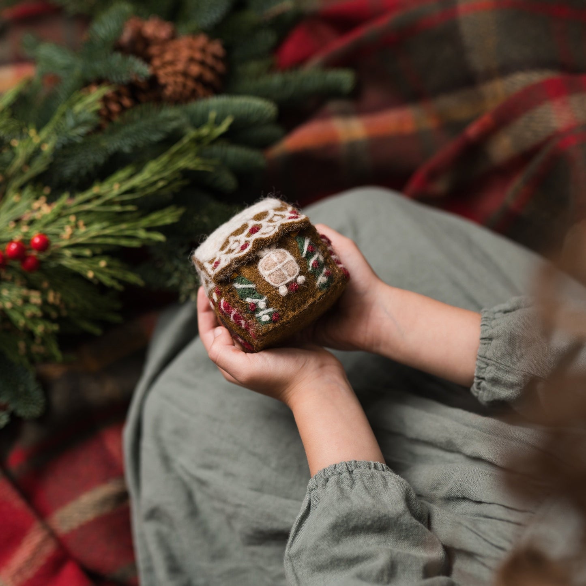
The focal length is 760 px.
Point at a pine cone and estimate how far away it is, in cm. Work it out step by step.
Position in the image: (188, 67)
Edge pixels: (153, 74), (223, 61)
Apparent size = sqrt((223 - 153)^2 + (74 - 61)^2) = 71 px
Real size ≈ 5.2 cm
Depth = focal length * real size / apparent size = 760 * 5.2 / 71 = 55.7 cm
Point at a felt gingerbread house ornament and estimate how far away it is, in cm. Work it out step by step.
Position in the image: (268, 273)
Edge pixels: (196, 268), (347, 277)
Apparent size = sqrt((347 - 196)^2 + (277 - 268)^2) = 151 px
Real size ≈ 7.7 cm
Depth = focal length * real size / apparent size = 760 * 7.7 / 151 = 38.8 cm
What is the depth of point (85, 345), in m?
0.585
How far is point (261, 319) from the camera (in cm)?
38.1
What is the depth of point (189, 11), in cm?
58.1
